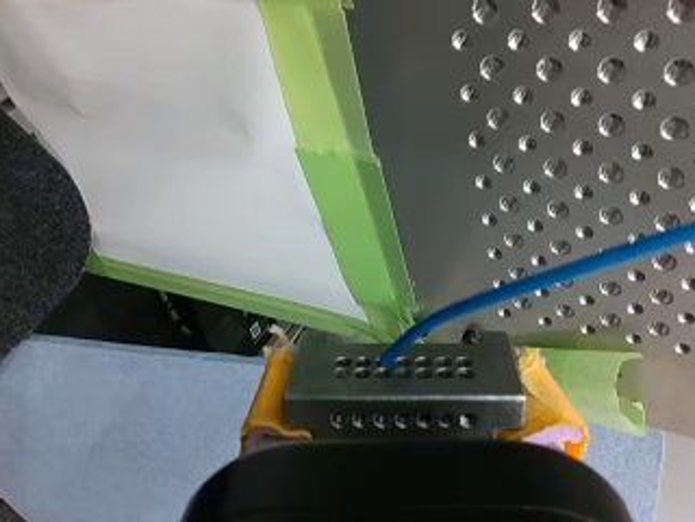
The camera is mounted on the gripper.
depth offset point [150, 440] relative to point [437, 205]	9.1 inches
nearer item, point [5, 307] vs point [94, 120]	point [94, 120]
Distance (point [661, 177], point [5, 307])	16.6 inches
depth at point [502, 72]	8.9 inches
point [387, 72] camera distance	9.9 inches
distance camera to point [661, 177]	8.9 inches
